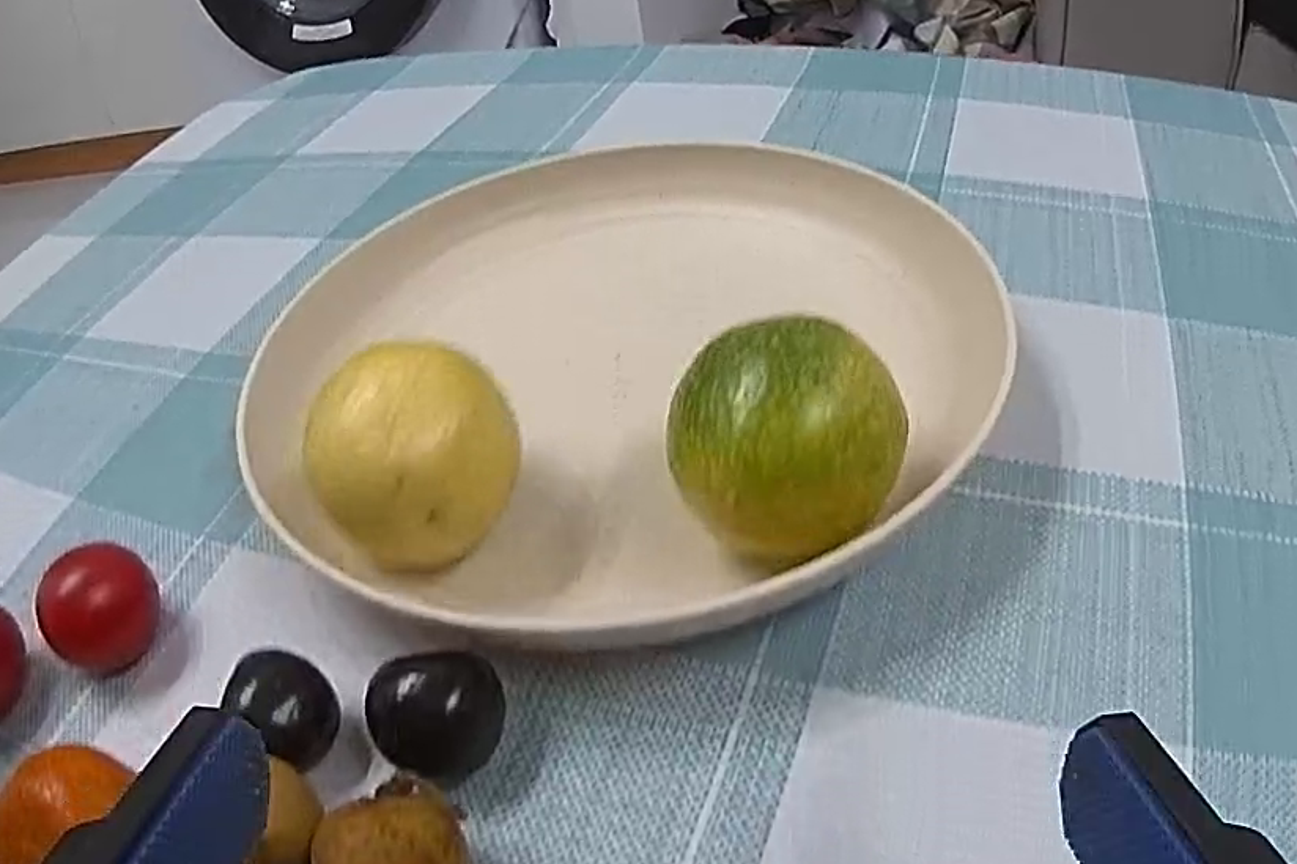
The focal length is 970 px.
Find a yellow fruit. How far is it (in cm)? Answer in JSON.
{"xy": [413, 452], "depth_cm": 18.1}
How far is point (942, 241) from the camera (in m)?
0.252
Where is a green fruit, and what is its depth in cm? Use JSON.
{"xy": [787, 436], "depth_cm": 17.5}
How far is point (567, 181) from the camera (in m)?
0.309
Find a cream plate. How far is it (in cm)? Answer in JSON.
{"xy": [622, 252], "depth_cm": 29.8}
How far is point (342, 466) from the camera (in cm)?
18.3
